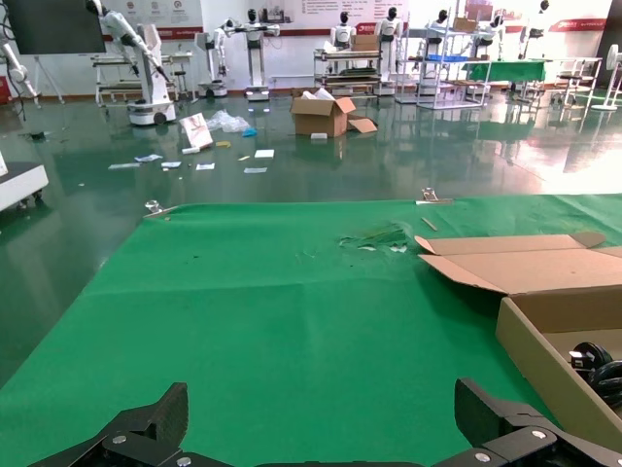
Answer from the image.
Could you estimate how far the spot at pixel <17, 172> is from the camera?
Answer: 2.46 m.
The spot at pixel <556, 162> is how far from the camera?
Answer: 3.23 m.
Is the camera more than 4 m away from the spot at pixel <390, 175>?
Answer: Nope.
